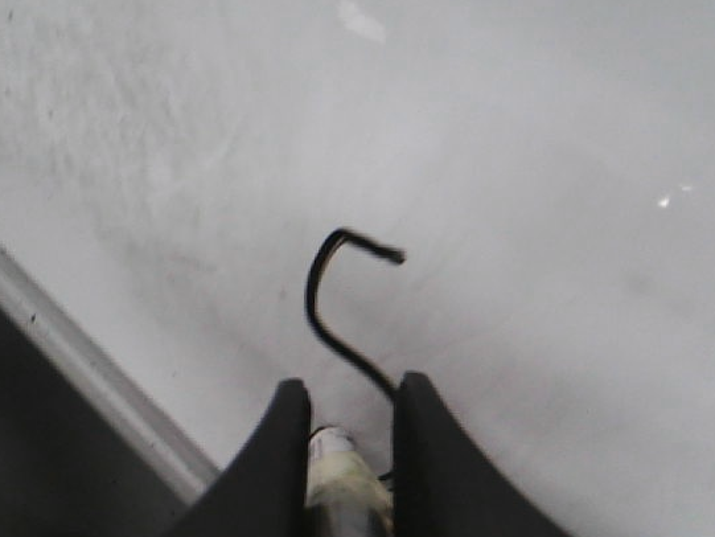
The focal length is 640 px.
Find the distance between the spot at pixel 348,529 and the camera. Use a full sentence. -> From where the picture was taken, the spot at pixel 348,529 is about 3.2 inches away.
Depth-wise, how much farther is the spot at pixel 539,228 than the spot at pixel 366,486? Use a full sentence. -> Relative to the spot at pixel 366,486, the spot at pixel 539,228 is further back by 2.4 inches.
The spot at pixel 539,228 from the spot at pixel 60,54, distance? Use a full sentence. -> A straight line from the spot at pixel 539,228 to the spot at pixel 60,54 would be 7.0 inches long.
What distance separates the spot at pixel 13,48 from the camera? Use a full sentence. -> The spot at pixel 13,48 has a depth from the camera of 9.4 inches.
